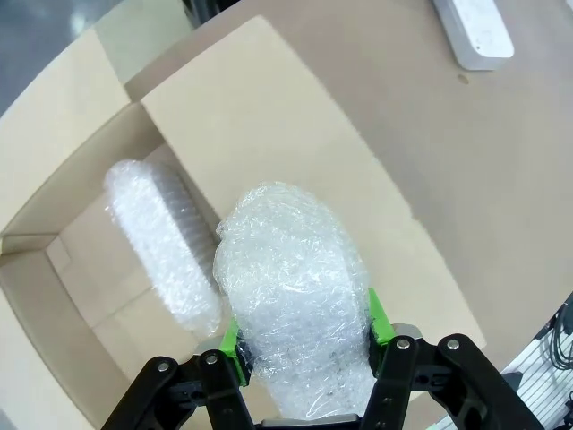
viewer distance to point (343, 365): 4.8 inches.
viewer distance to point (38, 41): 40.5 inches.
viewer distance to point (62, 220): 12.7 inches.
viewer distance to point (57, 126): 9.4 inches.
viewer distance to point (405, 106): 13.3 inches.
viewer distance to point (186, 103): 9.1 inches.
